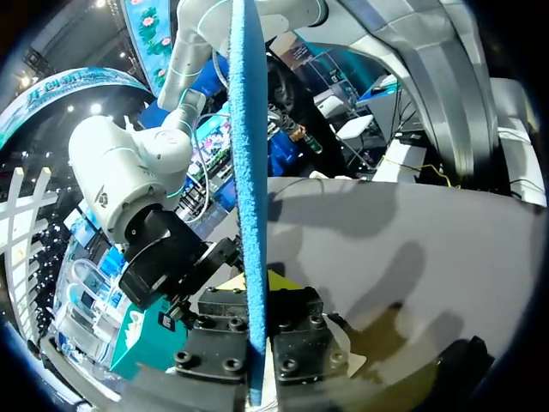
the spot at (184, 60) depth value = 28.4cm
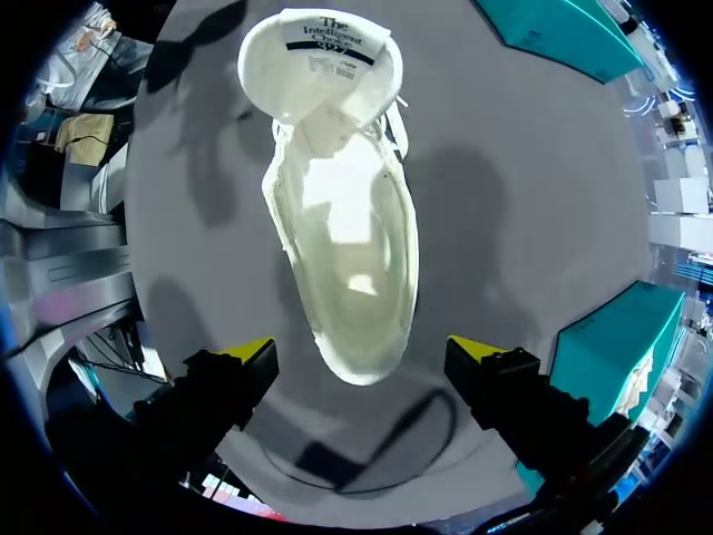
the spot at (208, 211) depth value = 22.5cm
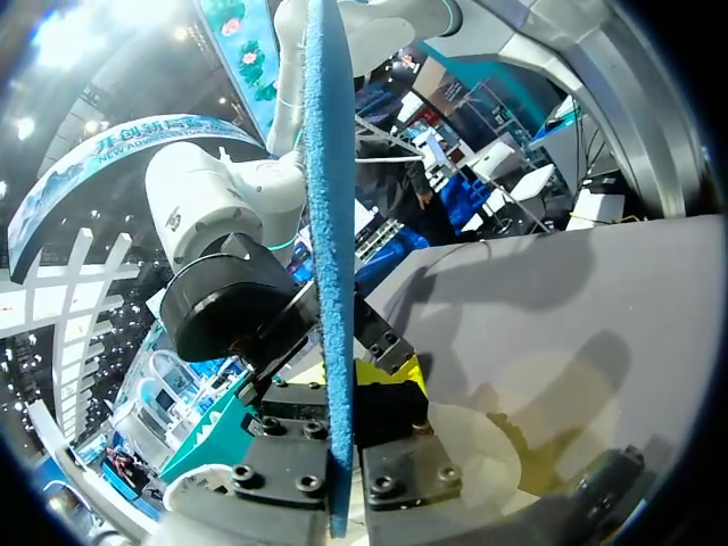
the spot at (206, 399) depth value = 411.5cm
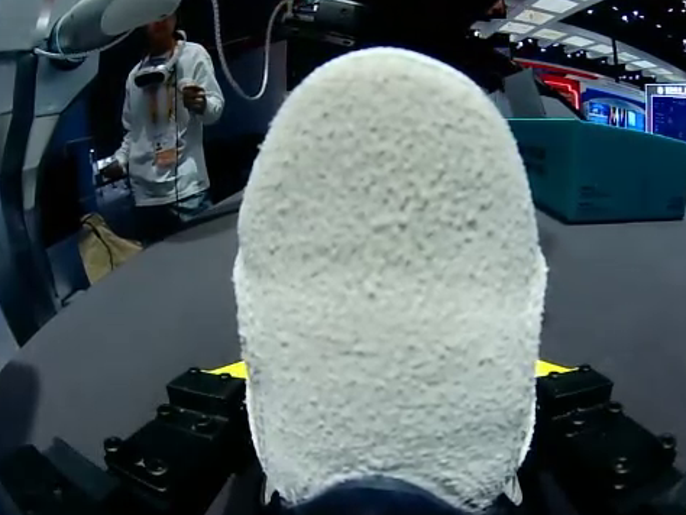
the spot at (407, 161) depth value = 4.9cm
